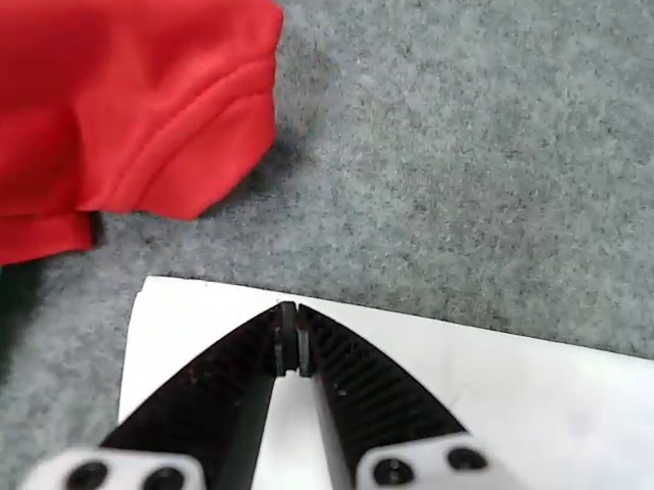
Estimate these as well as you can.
[INFO] the white shirt seen at (492, 388) distance from lens: 148mm
[INFO] the point at (556, 162) distance from lens: 164mm
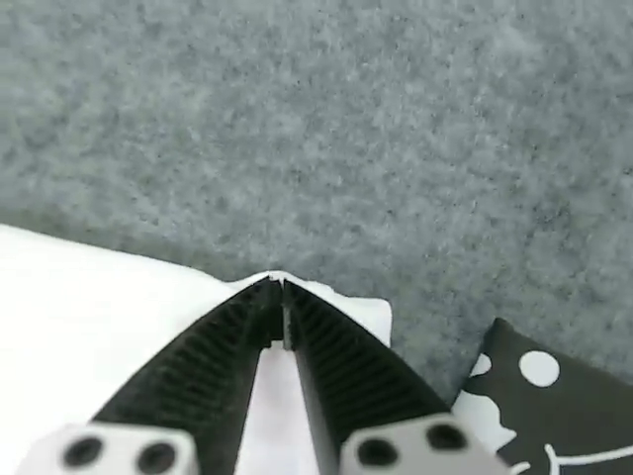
[INFO] the point at (393, 26) distance from lens: 133mm
[INFO] the white shirt seen at (90, 307) distance from lens: 126mm
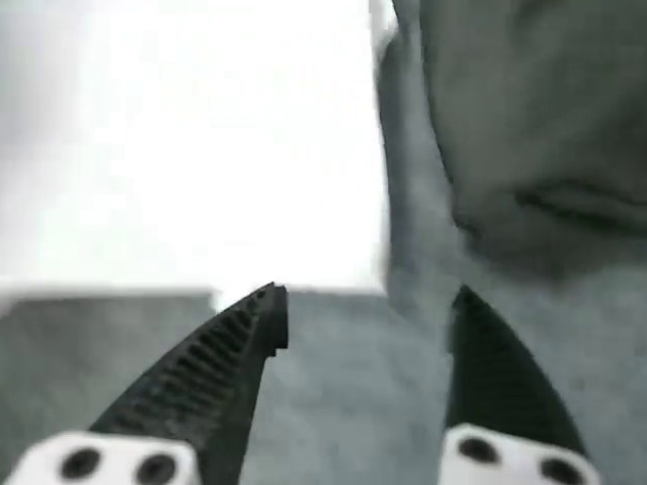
[INFO] the dark shirt seen at (527, 131) distance from lens: 163mm
[INFO] the white shirt seen at (201, 150) distance from lens: 193mm
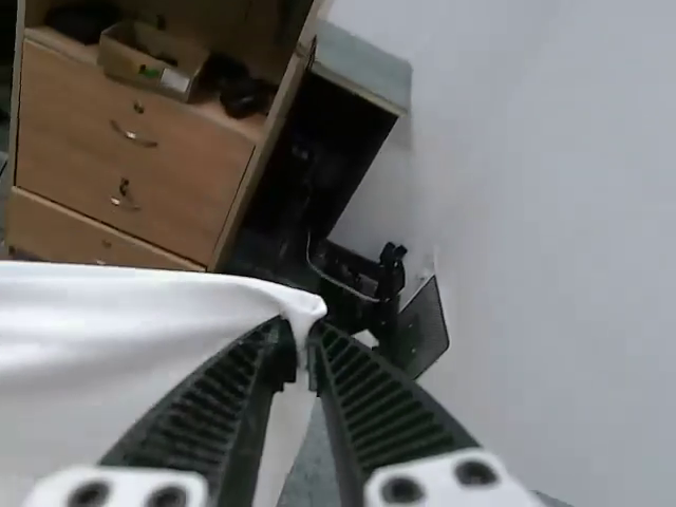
[INFO] the point at (239, 151) distance from lens: 1005mm
[INFO] the white wall seen at (549, 210) distance from lens: 869mm
